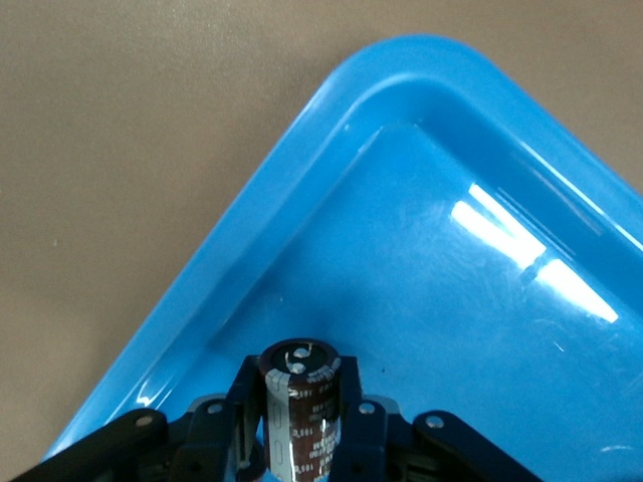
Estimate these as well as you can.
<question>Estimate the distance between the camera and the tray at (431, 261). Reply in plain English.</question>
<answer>I'd say 6.3 inches.</answer>
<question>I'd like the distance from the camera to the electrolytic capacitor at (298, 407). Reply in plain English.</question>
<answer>It's about 5.1 inches away.</answer>
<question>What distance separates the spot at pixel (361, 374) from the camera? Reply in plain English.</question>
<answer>Around 6.8 inches.</answer>
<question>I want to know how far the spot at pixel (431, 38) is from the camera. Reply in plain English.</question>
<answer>Estimated at 4.5 inches.</answer>
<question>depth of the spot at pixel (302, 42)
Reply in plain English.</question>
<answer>5.9 inches or so.</answer>
